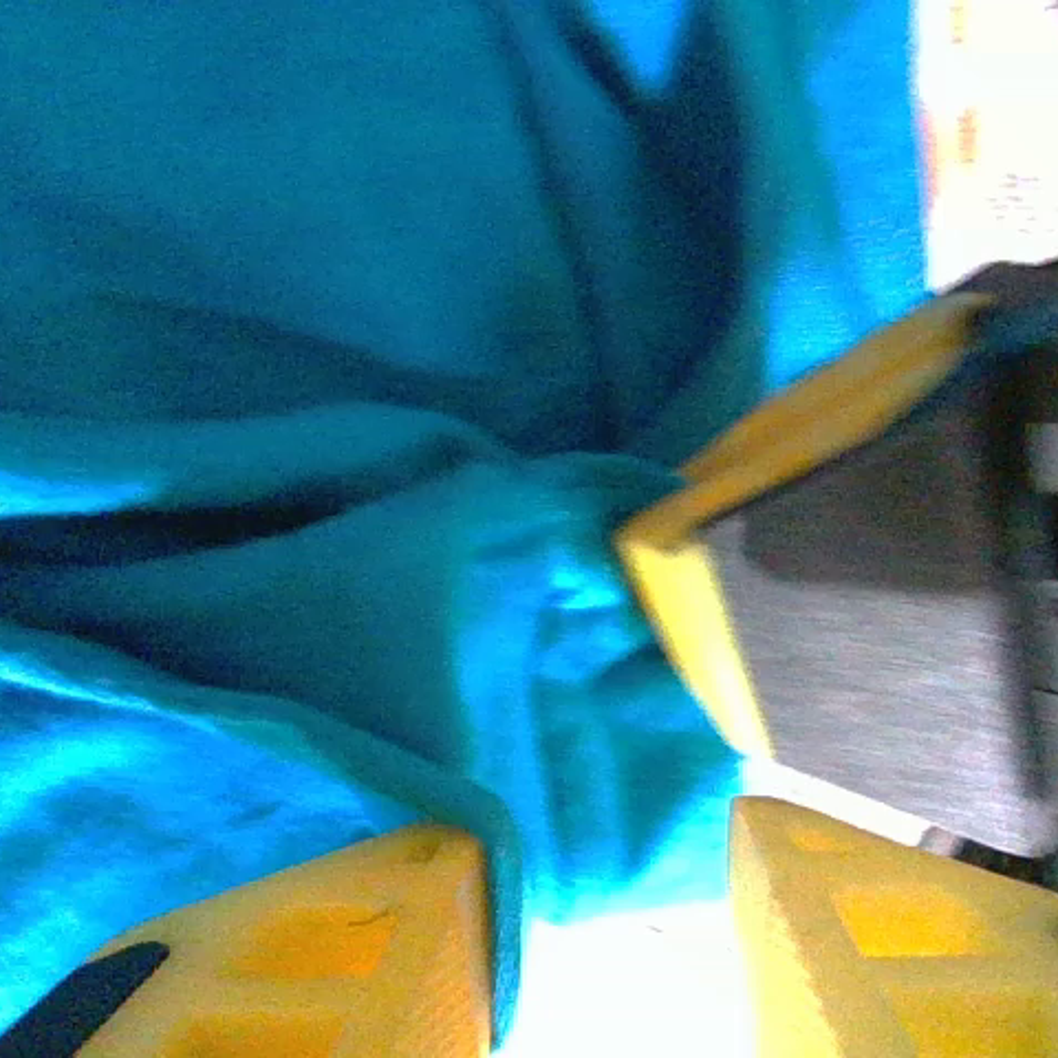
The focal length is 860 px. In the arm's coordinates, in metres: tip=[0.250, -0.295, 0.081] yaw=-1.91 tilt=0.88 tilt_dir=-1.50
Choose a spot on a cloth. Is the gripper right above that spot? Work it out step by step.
Cloth: pixel (311, 318)
Going straight down, the gripper lands at: (434, 765)
Error right in the image: about -0.004 m
Error up in the image: about 0.060 m
Image right, in the arm's axes = (cos(yaw), sin(yaw)) = (cos(-1.91), sin(-1.91)) = (-0.333, -0.943)
Image up, in the arm's axes = (-sin(yaw), cos(yaw)) = (0.943, -0.333)
Move = error right * image right + error up * image up = -0.004 * (-0.333, -0.943) + 0.060 * (0.943, -0.333) = (0.058, -0.016) m
Target = tip + move = (0.250, -0.295) + (0.058, -0.016) = (0.308, -0.311) m
Length of the move = sqrt(0.058^2 + (-0.016)^2) = 0.060 m
Lined up (within 0.02 m)? 0.060 >= 0.02, so no
